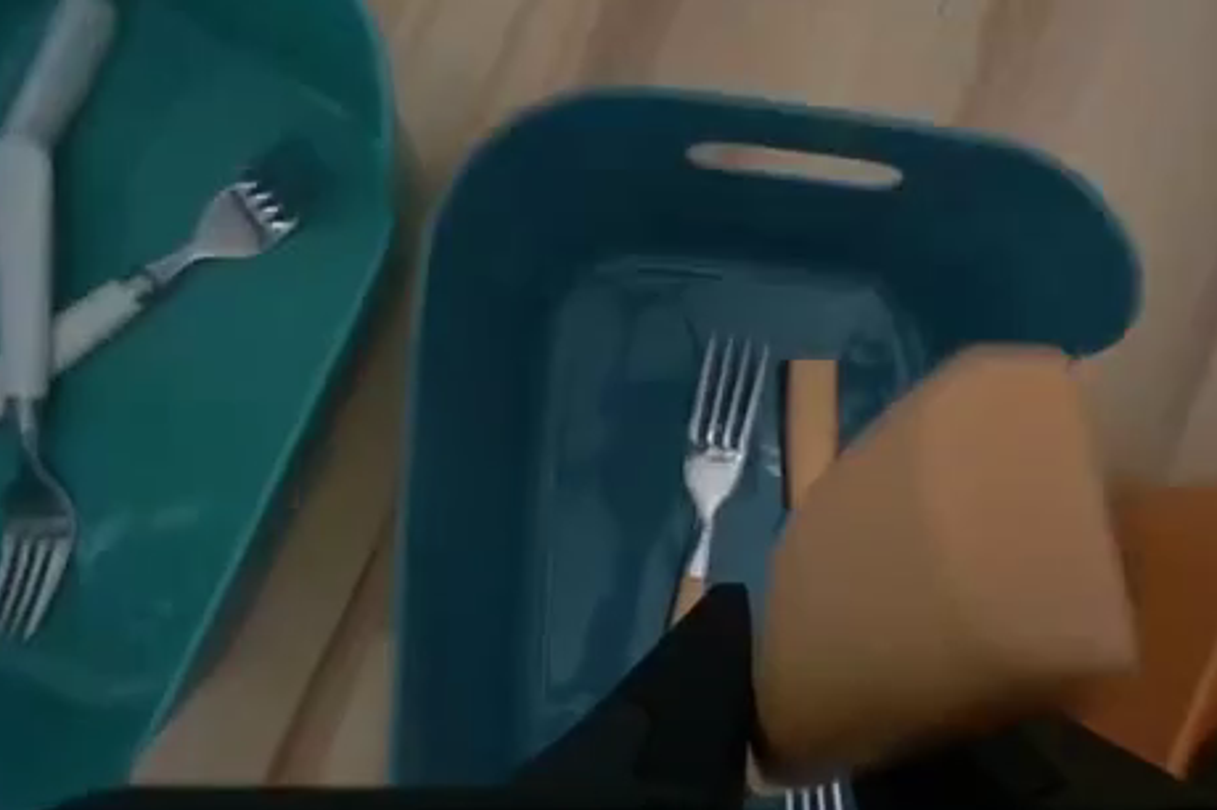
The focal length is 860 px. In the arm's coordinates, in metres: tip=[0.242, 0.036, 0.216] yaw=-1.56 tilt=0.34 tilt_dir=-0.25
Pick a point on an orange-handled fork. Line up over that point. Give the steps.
Orange-handled fork: at (937, 573)
Spot straight below the gripper: (704, 519)
Offset right in the image: about 0.000 m
Offset up in the image: about 0.014 m, after correcting for the viewing angle (in raw pixels, the point is below the landing spot)
Image right, in the arm's axes = (cos(yaw), sin(yaw)) = (cos(-1.56), sin(-1.56)) = (0.011, -1.000)
Image up, in the arm's axes = (-sin(yaw), cos(yaw)) = (1.000, 0.011)
Move = offset right * image right + offset up * image up = 0.000 * (0.011, -1.000) + 0.014 * (1.000, 0.011) = (0.014, 0.000) m
Target = tip + move = (0.242, 0.036) + (0.014, 0.000) = (0.256, 0.036) m
Distance to move = sqrt(0.014^2 + 0.000^2) = 0.014 m
Lined up before moving (within 0.02 m)? 0.014 < 0.02, so yes
